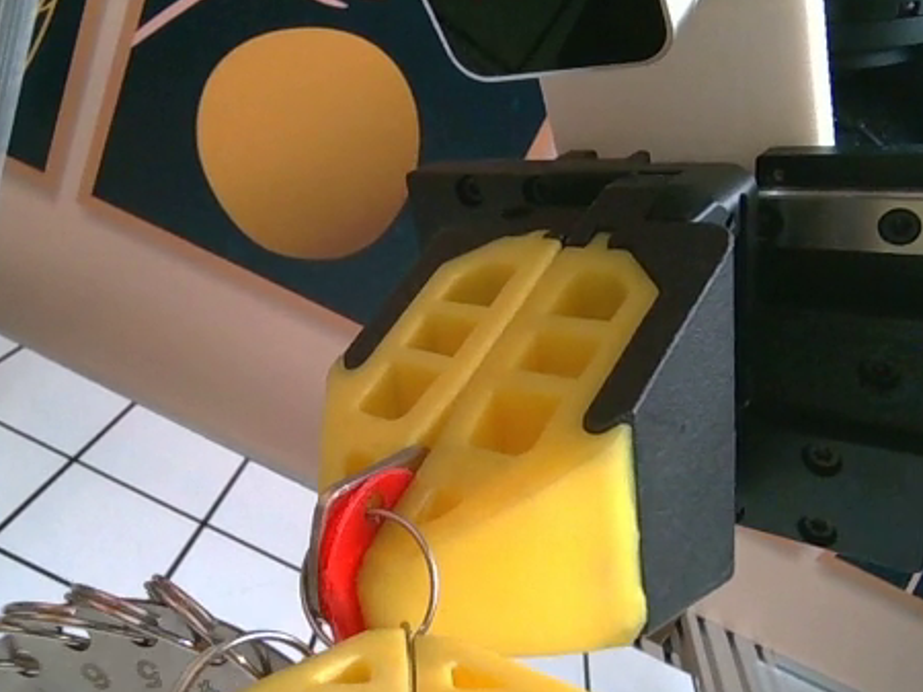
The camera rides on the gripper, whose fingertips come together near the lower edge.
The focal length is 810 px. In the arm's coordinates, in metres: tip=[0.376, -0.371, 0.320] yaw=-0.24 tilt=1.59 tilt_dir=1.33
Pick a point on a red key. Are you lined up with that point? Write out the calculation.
Red key: at (345, 545)
Where the gripper would land if it went straight down: below the picture
Gap right in the picture ≈ -0.011 m
Gap up in the picture ≈ 0.011 m
Picture right, in the arm's axes = (cos(yaw), sin(yaw)) = (cos(-0.24), sin(-0.24)) = (0.971, -0.238)
Picture up, in the arm's axes = (-sin(yaw), cos(yaw)) = (0.238, 0.971)
Move = gap right × picture right + gap up × picture up = -0.011 × (0.971, -0.238) + 0.011 × (0.238, 0.971) = (-0.008, 0.013) m
Goal = tip + move = (0.376, -0.371) + (-0.008, 0.013) = (0.368, -0.358) m
Length of the move = √((-0.008)² + 0.013²) = 0.015 m
Lined up (within 0.02 m)? 0.015 < 0.02, so yes
